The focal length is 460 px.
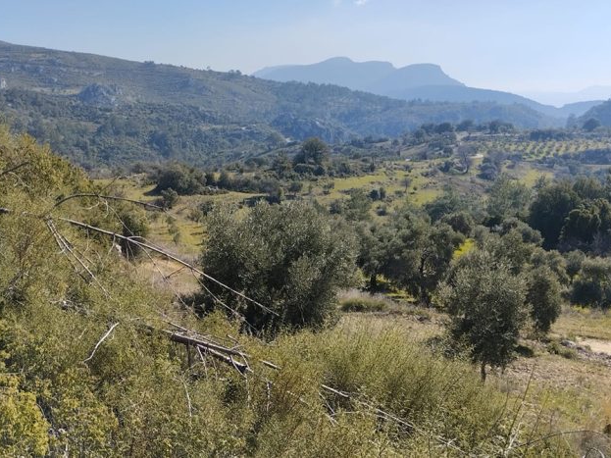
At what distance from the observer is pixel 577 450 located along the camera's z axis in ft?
23.1

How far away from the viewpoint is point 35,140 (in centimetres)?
1753

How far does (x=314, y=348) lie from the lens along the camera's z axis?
611cm

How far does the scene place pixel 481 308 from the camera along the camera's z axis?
1281 cm

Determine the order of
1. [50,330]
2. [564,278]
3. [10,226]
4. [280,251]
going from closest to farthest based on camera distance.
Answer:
1. [50,330]
2. [10,226]
3. [280,251]
4. [564,278]

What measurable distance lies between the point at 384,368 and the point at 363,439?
2102mm

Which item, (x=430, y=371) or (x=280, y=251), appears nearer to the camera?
(x=430, y=371)

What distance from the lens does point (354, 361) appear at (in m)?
5.90

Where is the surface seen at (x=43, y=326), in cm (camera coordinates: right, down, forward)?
(-240, 89, 425)

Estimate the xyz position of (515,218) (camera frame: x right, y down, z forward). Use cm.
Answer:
(2871, -146, 6346)

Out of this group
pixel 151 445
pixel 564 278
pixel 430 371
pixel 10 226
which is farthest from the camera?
pixel 564 278

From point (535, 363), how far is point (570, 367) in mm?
1626

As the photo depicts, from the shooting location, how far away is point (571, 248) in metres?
57.4

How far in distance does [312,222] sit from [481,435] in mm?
9762

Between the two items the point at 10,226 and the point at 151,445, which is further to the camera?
the point at 10,226

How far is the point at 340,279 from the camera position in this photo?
559 inches

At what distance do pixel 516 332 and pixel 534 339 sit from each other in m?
10.1

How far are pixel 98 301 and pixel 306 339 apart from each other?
2884 mm

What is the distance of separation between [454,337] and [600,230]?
54.2 m

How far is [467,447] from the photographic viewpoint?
4.47m

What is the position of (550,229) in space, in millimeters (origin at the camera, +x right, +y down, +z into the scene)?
(32697, 12, 61878)

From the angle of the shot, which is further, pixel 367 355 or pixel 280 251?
pixel 280 251

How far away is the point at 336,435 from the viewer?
396 centimetres
